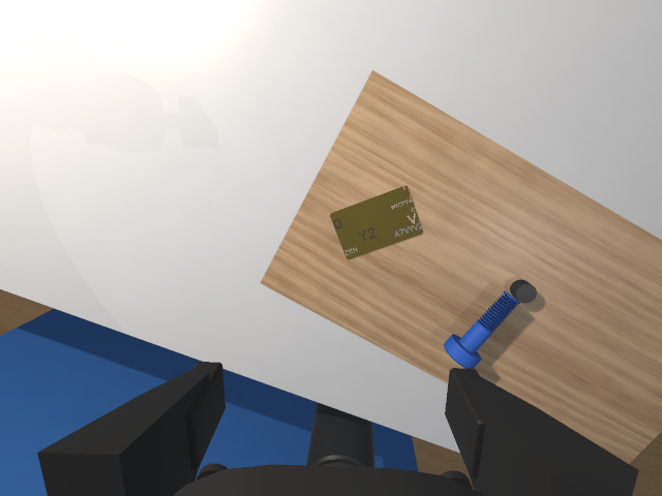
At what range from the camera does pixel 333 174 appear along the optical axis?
37.3 centimetres

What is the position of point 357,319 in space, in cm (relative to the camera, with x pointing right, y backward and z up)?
(3.0, -41.1, -8.1)

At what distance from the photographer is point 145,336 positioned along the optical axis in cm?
43.8

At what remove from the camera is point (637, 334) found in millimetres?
392

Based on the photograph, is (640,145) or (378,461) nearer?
(640,145)

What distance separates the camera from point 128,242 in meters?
0.41

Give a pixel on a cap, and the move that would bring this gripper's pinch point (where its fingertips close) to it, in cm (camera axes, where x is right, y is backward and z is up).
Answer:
[523, 291], offset (19.8, -26.9, -0.4)

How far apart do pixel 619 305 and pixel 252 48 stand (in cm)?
46.0

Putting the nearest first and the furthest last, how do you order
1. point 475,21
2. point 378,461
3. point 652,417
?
point 475,21 → point 652,417 → point 378,461

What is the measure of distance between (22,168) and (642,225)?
0.66 metres

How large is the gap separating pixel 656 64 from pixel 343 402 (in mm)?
466

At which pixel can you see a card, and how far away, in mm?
(377, 222), 381 mm

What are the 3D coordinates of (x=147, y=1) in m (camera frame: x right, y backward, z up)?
(-0.175, -0.347, 0.236)

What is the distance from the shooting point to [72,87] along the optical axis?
0.37m

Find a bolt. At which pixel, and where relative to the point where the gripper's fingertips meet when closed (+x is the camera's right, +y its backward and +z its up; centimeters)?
[479, 333], offset (15.2, -27.0, -4.7)

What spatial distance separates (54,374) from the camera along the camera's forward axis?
2.493 feet

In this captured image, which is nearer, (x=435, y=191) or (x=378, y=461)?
(x=435, y=191)

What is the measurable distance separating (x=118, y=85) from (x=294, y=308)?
295 millimetres

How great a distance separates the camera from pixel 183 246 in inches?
15.97

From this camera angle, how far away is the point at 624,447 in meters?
0.43
